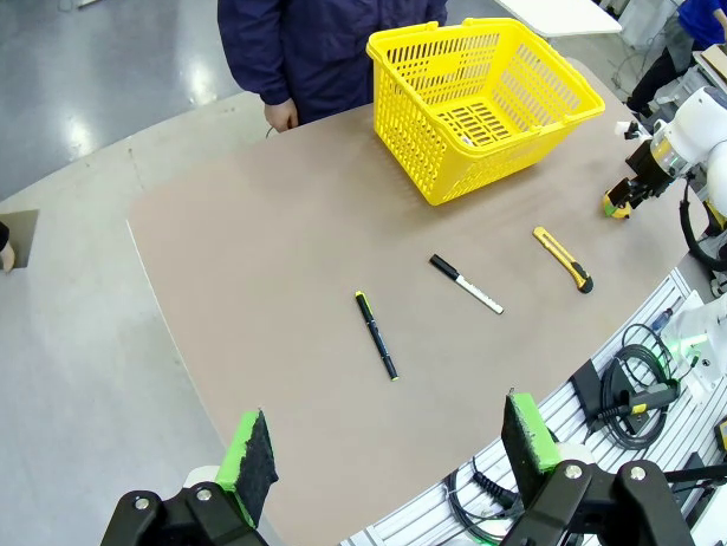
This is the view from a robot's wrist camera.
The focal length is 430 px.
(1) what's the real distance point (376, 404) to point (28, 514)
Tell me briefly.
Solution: approx 1.456 m
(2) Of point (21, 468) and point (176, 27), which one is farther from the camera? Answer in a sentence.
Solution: Point (176, 27) is further away.
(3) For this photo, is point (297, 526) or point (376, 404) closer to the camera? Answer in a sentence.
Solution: That would be point (297, 526).
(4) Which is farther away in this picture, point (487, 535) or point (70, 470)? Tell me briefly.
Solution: point (70, 470)
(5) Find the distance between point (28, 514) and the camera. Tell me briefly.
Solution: Somewhere near 0.999 m.
